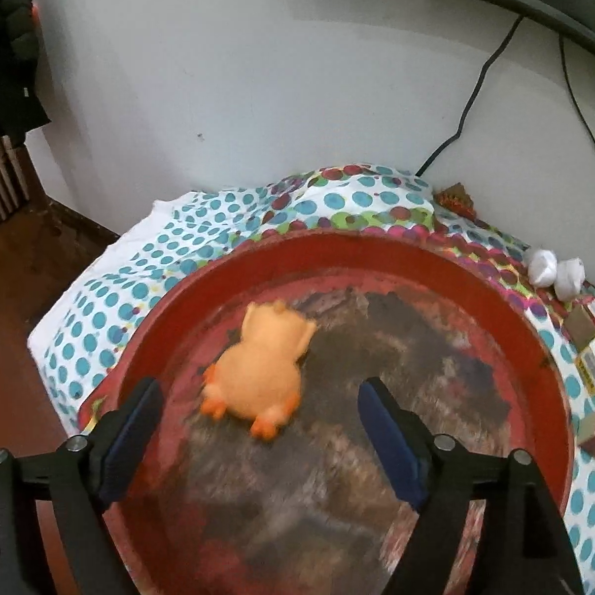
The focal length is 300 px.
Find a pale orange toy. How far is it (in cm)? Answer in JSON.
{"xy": [254, 380], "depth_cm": 16.4}
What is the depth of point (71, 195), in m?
1.327
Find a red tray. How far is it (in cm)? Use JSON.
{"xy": [227, 518], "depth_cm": 14.4}
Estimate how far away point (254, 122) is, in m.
0.486
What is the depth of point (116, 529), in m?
0.107
